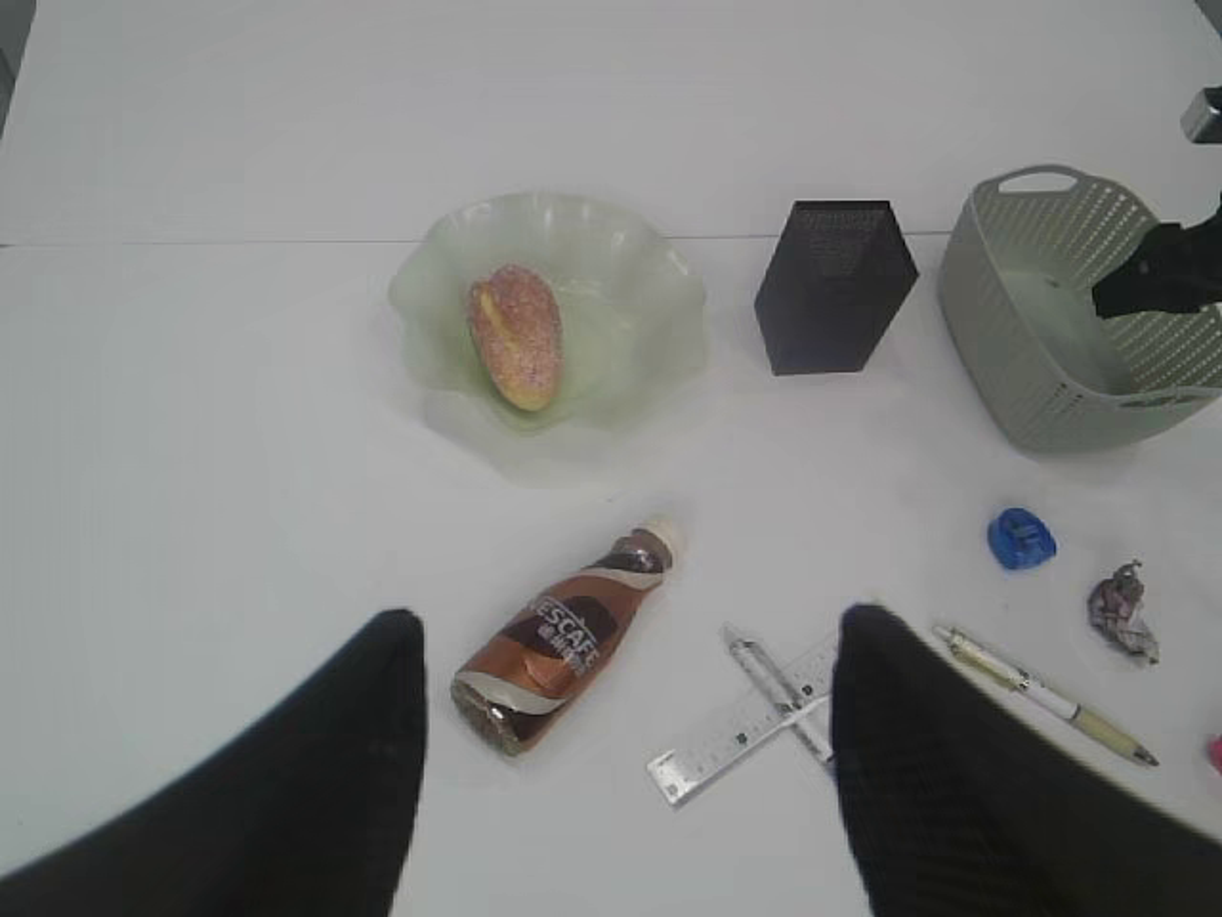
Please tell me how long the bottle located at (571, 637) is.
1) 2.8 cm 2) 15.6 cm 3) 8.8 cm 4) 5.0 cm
2)
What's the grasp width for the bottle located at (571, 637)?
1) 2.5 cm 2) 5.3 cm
2)
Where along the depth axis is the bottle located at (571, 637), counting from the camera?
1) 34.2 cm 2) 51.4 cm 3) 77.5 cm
2)
